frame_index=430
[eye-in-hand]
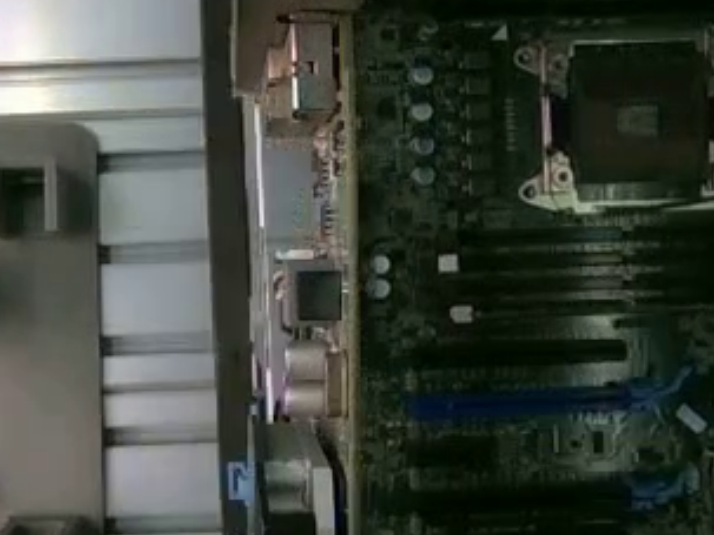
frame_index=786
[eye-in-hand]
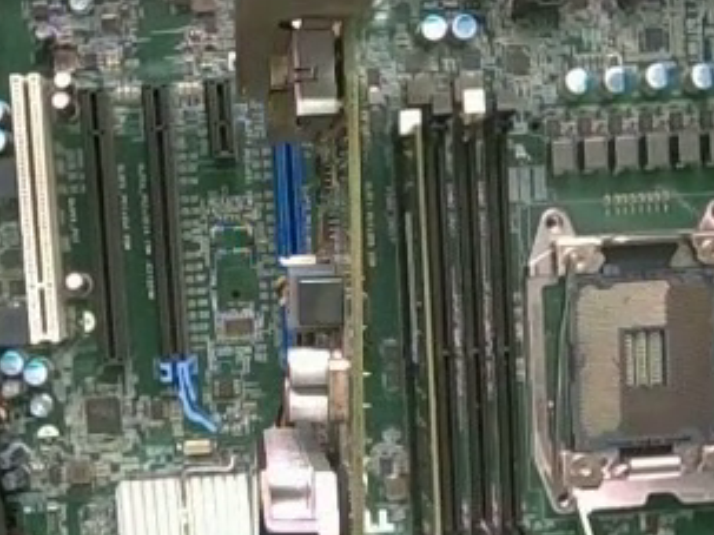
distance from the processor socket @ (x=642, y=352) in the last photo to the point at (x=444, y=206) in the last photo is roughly eight centimetres
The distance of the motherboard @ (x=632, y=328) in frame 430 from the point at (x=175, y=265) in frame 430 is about twenty centimetres.
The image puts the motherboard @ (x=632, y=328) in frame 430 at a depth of forty centimetres.
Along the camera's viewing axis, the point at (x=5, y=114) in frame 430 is thirty-nine centimetres out.
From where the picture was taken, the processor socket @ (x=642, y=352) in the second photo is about thirty-two centimetres away.
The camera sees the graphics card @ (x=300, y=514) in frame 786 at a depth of thirteen centimetres.
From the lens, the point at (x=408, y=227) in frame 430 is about thirty-nine centimetres away.
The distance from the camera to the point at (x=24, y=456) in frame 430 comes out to thirty-eight centimetres.
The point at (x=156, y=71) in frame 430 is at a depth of forty centimetres.
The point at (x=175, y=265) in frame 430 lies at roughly forty centimetres from the camera.
